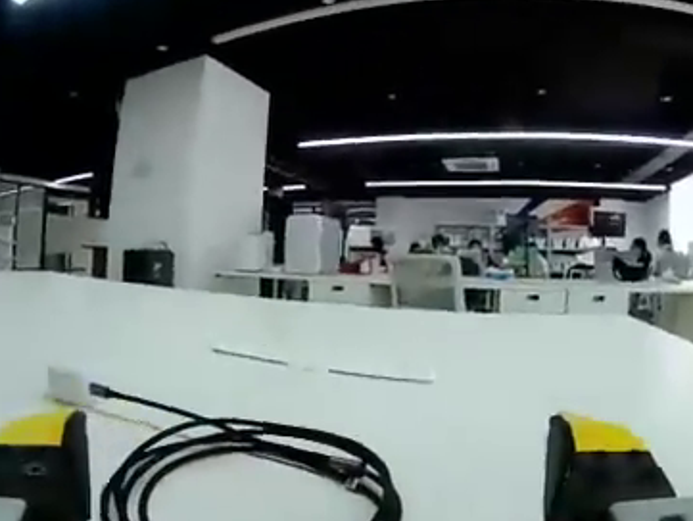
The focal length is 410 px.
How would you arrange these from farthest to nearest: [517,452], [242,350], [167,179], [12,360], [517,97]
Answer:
1. [517,97]
2. [167,179]
3. [242,350]
4. [12,360]
5. [517,452]

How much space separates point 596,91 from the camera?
3423 millimetres

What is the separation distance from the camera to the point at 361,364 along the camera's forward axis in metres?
0.509

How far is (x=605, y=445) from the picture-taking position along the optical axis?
80 millimetres

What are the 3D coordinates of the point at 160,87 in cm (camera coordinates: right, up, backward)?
(-168.8, 158.2, -318.2)

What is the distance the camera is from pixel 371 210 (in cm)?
570.0

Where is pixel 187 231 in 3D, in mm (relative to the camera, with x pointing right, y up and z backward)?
(-1259, 223, -3034)

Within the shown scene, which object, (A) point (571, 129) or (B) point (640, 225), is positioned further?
(B) point (640, 225)

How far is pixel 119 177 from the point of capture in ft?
10.832

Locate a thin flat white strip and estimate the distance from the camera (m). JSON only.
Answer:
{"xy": [304, 366], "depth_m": 0.488}

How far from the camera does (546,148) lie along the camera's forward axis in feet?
16.425

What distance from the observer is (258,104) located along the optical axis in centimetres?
380.1

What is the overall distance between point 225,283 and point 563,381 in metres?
3.166

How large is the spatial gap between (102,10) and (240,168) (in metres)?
1.938

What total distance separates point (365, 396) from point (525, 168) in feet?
19.075

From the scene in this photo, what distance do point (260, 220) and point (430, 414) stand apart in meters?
3.731

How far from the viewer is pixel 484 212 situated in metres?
5.331

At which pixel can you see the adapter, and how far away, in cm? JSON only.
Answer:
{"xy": [70, 387], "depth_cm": 27.3}

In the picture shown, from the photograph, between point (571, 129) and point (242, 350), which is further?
point (571, 129)
